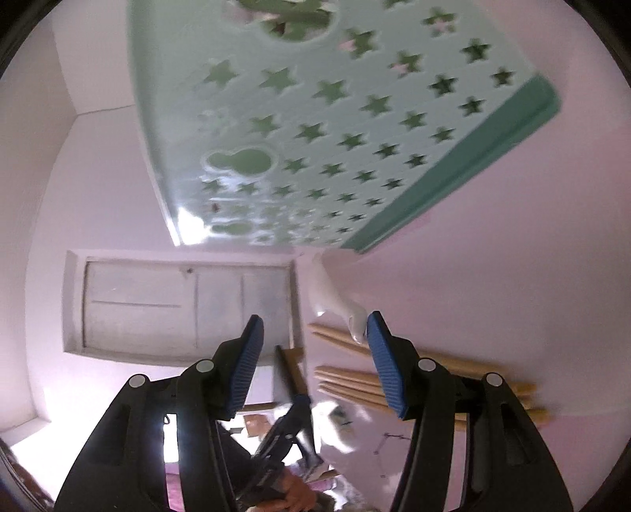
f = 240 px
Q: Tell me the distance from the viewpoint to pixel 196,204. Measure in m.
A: 0.094 m
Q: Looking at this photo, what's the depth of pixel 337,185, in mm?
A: 93 mm
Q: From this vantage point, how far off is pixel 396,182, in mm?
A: 95 mm
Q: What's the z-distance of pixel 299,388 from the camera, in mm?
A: 598 mm
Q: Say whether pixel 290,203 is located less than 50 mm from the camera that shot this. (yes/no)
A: no
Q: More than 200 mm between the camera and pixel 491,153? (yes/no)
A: no
